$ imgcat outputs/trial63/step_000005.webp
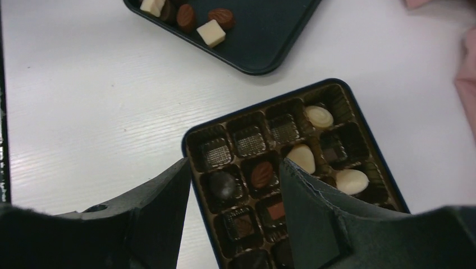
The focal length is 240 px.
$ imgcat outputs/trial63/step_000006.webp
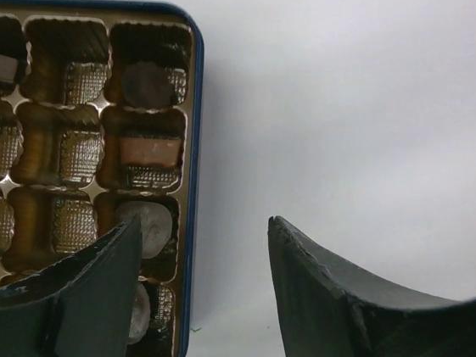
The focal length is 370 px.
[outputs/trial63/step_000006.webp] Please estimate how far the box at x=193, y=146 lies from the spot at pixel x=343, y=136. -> 11 cm
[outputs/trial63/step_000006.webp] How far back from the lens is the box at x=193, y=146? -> 17 cm
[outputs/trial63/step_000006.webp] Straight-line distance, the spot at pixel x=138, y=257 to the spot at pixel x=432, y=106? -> 21 cm
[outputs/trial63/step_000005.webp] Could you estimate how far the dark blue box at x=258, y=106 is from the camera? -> 25 cm
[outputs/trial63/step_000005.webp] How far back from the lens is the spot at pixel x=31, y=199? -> 29 cm
